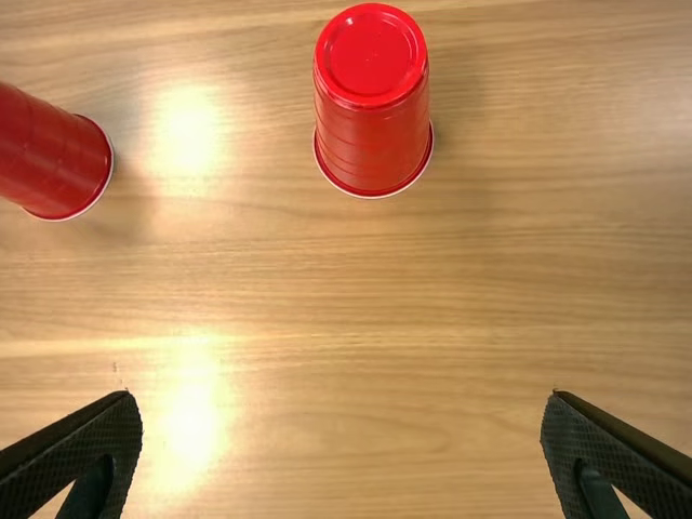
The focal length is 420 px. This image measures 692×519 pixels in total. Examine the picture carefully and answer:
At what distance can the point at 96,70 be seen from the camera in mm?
372

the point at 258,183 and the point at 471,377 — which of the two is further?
the point at 258,183

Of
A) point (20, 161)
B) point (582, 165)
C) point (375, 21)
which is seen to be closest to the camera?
point (375, 21)

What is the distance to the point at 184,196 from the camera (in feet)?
1.143

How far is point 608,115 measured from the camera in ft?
1.066

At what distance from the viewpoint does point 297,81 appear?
1.155ft

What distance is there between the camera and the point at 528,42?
1.109 feet

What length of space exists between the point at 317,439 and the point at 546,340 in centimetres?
18.6

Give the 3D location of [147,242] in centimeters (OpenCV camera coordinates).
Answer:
(-15.8, -1.6, 34.6)

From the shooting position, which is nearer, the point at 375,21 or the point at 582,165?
the point at 375,21

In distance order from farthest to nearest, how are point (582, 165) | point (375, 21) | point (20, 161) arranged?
1. point (582, 165)
2. point (20, 161)
3. point (375, 21)

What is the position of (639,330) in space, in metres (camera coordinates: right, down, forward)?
(0.219, 0.050, 0.303)

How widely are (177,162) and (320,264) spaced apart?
0.493ft

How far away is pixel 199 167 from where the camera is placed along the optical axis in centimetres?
35.1

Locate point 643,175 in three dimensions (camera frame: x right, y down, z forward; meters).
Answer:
(0.233, -0.066, 0.317)

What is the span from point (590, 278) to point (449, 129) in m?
0.157

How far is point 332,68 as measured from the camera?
0.229 meters

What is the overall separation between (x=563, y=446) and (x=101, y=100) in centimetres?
42.2

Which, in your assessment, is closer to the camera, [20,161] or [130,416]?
[130,416]

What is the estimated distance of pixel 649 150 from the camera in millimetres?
319

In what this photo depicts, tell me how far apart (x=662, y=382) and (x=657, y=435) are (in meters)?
0.037

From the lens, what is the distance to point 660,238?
12.20 inches

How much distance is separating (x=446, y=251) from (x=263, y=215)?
5.80 inches
